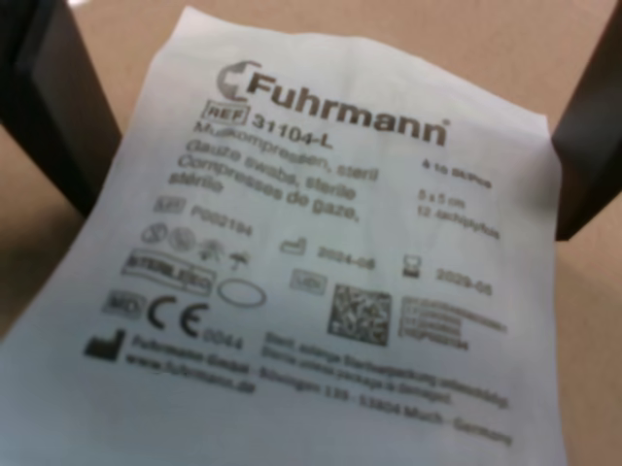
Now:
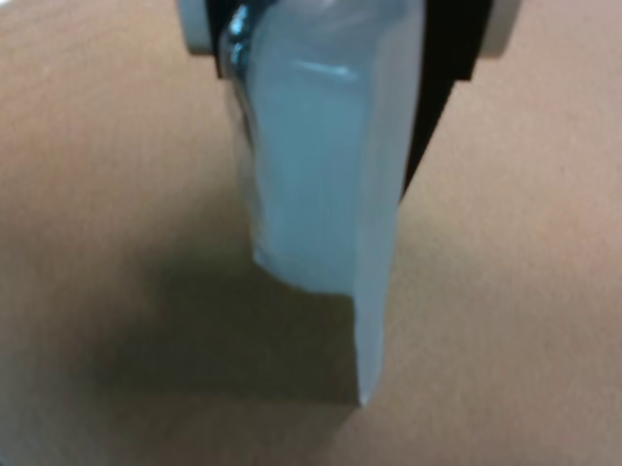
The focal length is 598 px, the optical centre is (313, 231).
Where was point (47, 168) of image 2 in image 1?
out of view
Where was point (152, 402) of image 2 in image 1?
out of view
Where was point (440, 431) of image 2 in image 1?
out of view
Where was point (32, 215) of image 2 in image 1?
out of view
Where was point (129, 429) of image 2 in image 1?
out of view
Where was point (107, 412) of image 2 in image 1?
out of view
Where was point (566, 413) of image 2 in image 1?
out of view
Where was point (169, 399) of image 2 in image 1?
out of view
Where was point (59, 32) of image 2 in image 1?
out of view
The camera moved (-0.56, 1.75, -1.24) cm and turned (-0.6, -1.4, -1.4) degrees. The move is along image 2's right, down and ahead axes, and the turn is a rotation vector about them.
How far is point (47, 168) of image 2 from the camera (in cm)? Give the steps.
Match in image 1: out of view, so can't triangulate
Depth: about 12.0 cm
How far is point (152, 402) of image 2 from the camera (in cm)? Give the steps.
Match in image 1: out of view, so can't triangulate
Depth: about 9.8 cm
